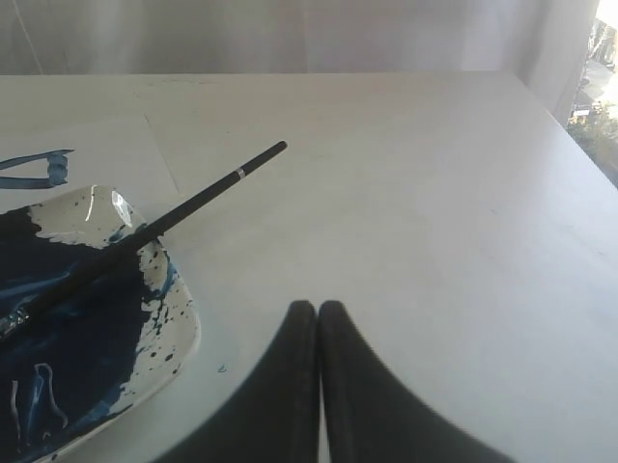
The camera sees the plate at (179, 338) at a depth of 11.8 inches.
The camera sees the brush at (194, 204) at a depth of 15.7 inches.
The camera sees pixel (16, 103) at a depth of 25.0 inches.
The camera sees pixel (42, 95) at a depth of 25.8 inches.
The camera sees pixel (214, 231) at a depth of 16.0 inches.
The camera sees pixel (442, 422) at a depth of 2.6 inches.
